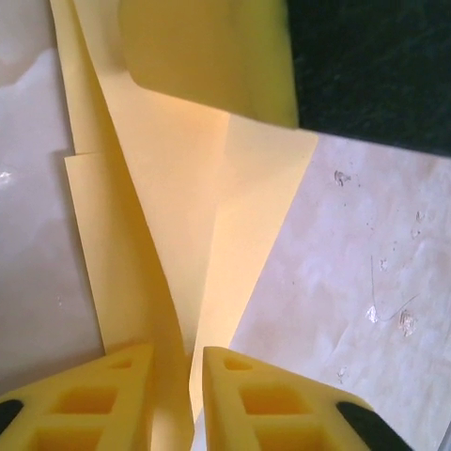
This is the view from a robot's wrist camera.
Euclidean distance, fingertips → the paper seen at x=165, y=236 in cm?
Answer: ~3.3 centimetres.
